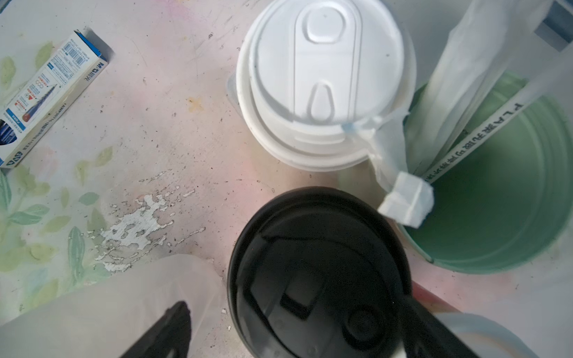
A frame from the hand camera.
Question: From the camera, how far is the point at (42, 12) (millimeters)? A rough figure will do.
Answer: 318 mm

Question: Guess how far the point at (171, 103) is from the lens. Use millimeters. A rough figure will do.
Answer: 303 mm

Question: How far apart are the point at (380, 17) and the point at (77, 42) in real space, point to point (millimeters)? A rough figure will do.
Answer: 372 mm

Question: Give the 3D distance separating the point at (471, 29) and the point at (550, 285). Use millimeters. A rough figure will do.
Answer: 331 mm

Question: Could you estimate how far the point at (471, 29) is from the camera (millimeters)? A rough figure will do.
Answer: 98 mm

Question: Which one is closer to the lens, the point at (550, 285) or the point at (380, 17), in this image?
Answer: The point at (380, 17)

